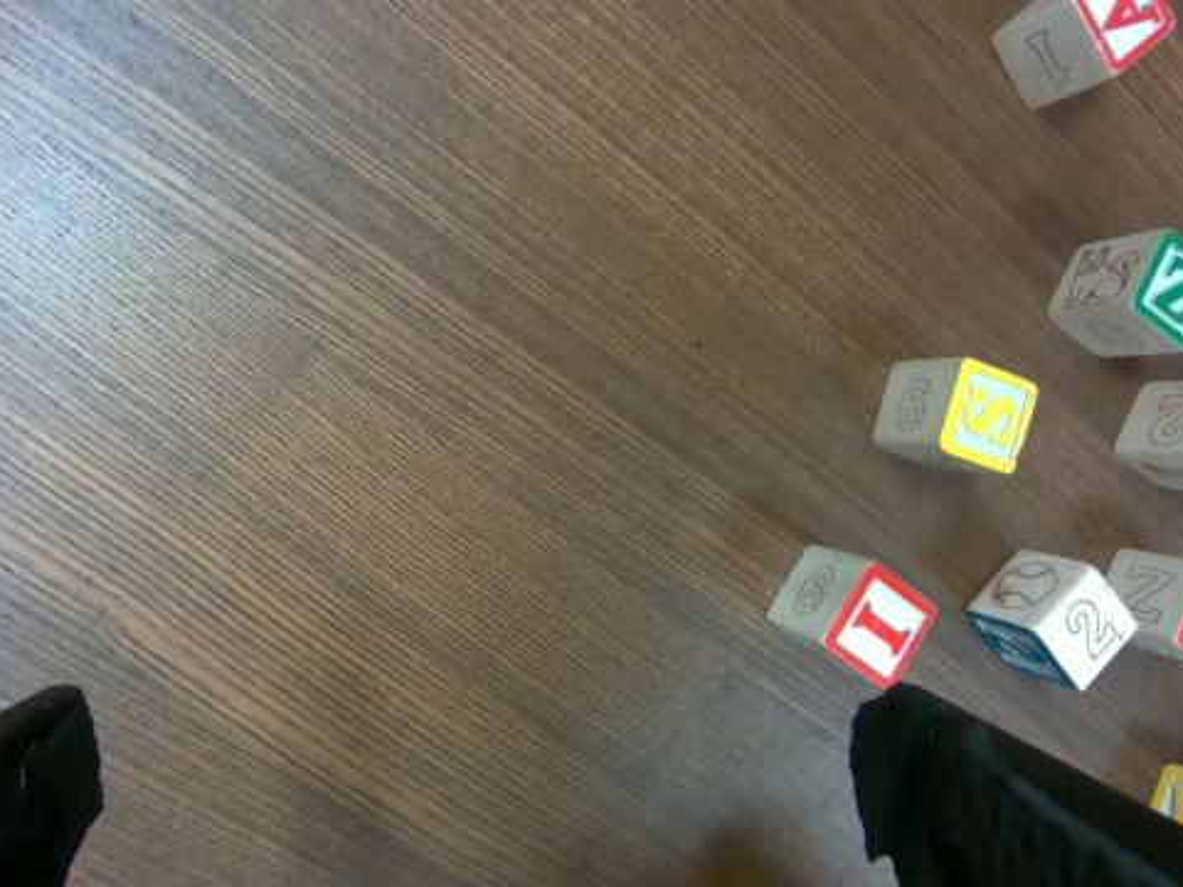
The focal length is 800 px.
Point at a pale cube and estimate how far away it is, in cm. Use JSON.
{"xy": [1048, 614], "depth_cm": 25.3}
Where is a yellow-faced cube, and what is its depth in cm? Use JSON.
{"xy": [957, 415], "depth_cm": 24.0}
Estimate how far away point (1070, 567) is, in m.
0.260
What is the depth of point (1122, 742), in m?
0.297
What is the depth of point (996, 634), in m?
0.272
